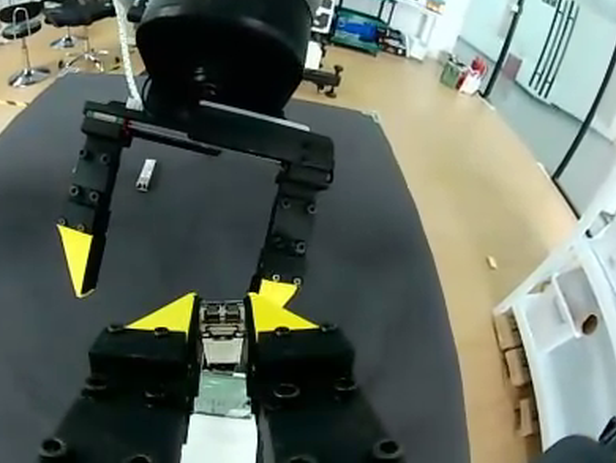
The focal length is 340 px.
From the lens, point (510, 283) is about 1.561 m away.
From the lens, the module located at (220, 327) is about 0.107 m away.
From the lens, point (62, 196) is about 0.326 m away.
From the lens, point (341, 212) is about 0.446 m away.
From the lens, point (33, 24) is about 1.357 m away.
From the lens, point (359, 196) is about 0.476 m away.
